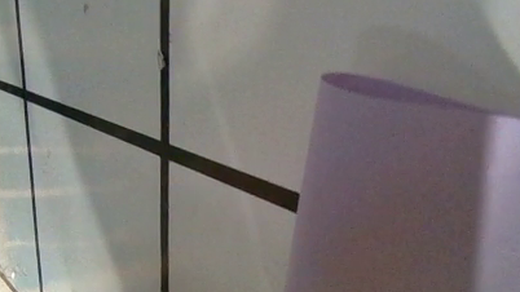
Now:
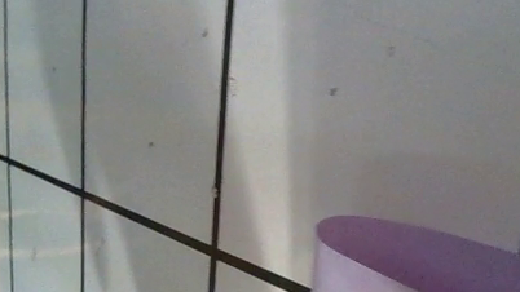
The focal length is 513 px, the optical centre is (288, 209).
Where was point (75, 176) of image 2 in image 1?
[15, 68]
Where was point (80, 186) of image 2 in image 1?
[22, 84]
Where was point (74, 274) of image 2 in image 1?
[27, 197]
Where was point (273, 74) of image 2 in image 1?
out of view
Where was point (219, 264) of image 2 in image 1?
[171, 165]
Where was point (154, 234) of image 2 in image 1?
[99, 134]
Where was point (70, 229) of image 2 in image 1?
[19, 142]
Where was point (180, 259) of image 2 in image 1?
[127, 163]
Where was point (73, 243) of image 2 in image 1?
[22, 159]
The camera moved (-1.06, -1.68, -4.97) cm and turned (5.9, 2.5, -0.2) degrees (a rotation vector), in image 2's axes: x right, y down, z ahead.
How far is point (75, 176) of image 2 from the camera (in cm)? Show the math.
Same point in image 1: (15, 68)
Lens distortion: small
With the camera's turn undone = (15, 68) rotated by (-5.9, -2.5, 0.2) degrees = (-7, 120)
Shift in x = -7 - 75 = -82 px
Pixels from centre = -7 - 288 = -295 px
Depth = (focal length * move right - pixels from centre * move ahead) / shift = (513 * (-1.06) - (-295) * (-4.97)) / (-82) = (-543.78 - 1466.15) / (-82) = -2009.93 / (-82) = 24.5 cm
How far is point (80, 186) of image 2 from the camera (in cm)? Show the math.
Same point in image 1: (22, 84)
Lens distortion: small
With the camera's turn undone = (22, 84) rotated by (-5.9, -2.5, 0.2) degrees = (-1, 136)
Shift in x = -1 - 80 = -81 px
Pixels from centre = -1 - 288 = -289 px
Depth = (focal length * move right - pixels from centre * move ahead) / shift = (513 * (-1.06) - (-289) * (-4.97)) / (-81) = (-543.78 - 1436.33) / (-81) = -1980.11 / (-81) = 24.4 cm
